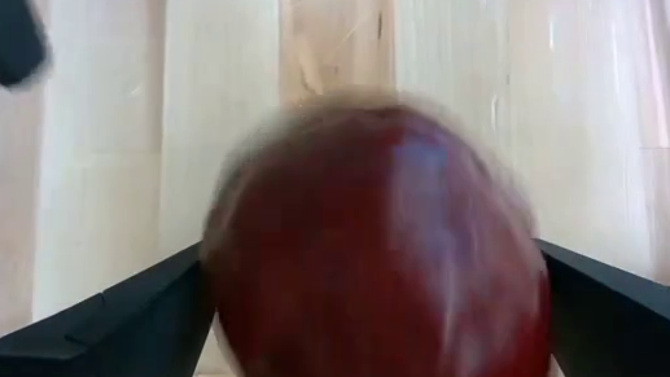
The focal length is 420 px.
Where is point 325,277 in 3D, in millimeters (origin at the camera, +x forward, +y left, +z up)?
(69, 1, -15)

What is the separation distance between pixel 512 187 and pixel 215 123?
0.370 feet

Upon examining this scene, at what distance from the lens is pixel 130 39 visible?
0.168 metres

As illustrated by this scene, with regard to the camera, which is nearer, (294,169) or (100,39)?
(294,169)

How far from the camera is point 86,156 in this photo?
0.534ft

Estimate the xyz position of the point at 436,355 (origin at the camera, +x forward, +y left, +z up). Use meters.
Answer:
(0.065, -0.016, -0.026)

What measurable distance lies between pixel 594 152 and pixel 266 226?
13.2 centimetres

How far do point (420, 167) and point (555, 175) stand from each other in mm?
100

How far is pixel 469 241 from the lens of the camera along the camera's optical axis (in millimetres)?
73

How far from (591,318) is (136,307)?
84mm

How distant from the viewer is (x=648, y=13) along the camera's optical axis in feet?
0.519

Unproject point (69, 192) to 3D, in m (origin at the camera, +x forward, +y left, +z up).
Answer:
(0.161, 0.101, -0.002)

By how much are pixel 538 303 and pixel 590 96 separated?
111mm

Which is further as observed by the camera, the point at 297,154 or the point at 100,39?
the point at 100,39

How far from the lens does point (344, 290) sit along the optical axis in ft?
0.222

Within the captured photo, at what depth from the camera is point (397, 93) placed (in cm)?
15.9

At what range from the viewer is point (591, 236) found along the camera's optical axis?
149mm

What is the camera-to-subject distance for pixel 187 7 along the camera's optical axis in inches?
6.63

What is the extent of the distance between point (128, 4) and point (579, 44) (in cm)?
17.6

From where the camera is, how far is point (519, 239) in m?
0.082

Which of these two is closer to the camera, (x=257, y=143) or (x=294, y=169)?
(x=294, y=169)
